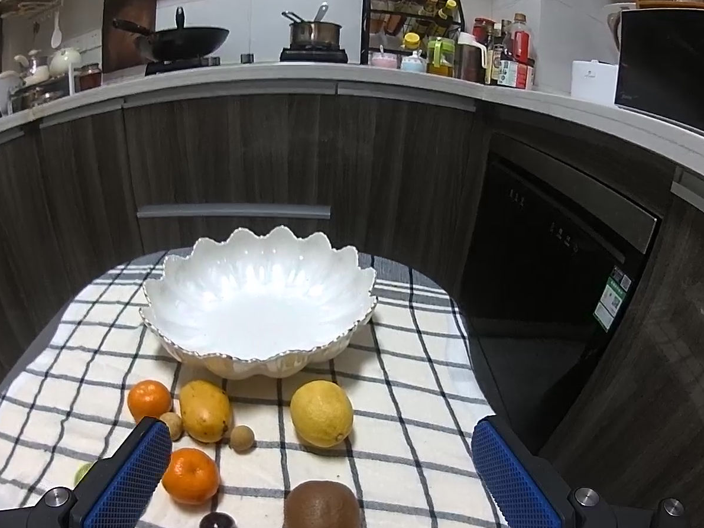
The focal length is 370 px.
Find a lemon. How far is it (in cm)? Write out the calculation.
Pixel: (321, 412)
Endpoints: (311, 381), (333, 448)
Apparent size = sqrt((333 - 311)^2 + (448 - 381)^2) = 71 px
True size: about 6.2 cm
Depth = focal length * true size / apparent size = 370 * 6.2 / 71 = 32.3 cm
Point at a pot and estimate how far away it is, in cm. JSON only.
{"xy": [314, 31], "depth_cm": 85.2}
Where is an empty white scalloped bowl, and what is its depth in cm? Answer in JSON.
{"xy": [256, 301], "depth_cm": 49.4}
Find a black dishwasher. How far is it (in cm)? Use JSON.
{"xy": [552, 272], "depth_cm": 54.7}
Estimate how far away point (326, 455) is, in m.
0.311
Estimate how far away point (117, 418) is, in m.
0.324
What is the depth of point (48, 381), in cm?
34.9
